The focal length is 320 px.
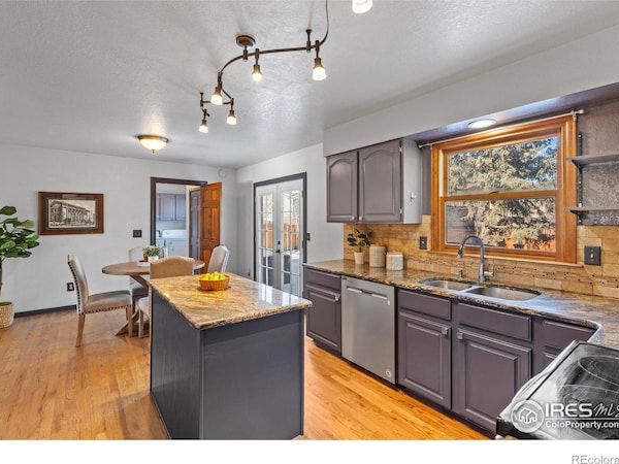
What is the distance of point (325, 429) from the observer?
207cm

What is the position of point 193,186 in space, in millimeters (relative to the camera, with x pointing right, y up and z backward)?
(-2251, 890, -6189)

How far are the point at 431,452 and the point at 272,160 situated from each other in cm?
484

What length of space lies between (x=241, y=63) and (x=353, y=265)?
7.10 ft

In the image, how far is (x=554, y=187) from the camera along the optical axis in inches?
88.2

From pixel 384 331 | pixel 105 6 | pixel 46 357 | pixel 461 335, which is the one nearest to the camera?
pixel 105 6

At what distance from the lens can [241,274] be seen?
6.20 metres

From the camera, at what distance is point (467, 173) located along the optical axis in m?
2.75

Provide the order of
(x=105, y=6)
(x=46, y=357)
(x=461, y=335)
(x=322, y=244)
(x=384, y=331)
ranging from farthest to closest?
(x=322, y=244)
(x=46, y=357)
(x=384, y=331)
(x=461, y=335)
(x=105, y=6)

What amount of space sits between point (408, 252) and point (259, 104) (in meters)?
1.97

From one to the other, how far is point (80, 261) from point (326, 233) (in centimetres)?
366

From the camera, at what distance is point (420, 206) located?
3011 millimetres

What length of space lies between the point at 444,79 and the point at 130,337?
13.3 ft

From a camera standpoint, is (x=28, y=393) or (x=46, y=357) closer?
(x=28, y=393)

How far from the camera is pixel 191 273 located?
336cm

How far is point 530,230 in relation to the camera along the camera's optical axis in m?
2.37

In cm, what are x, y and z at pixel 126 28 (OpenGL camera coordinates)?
(-100, 111, -173)

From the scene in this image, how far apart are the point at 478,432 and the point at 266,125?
3206mm

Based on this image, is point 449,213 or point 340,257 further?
point 340,257

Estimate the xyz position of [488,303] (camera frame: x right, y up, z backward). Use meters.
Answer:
(1.09, -0.44, -1.95)

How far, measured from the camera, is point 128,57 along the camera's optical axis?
6.66 feet

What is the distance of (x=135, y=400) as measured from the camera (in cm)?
241

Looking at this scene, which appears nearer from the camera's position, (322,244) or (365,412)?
(365,412)
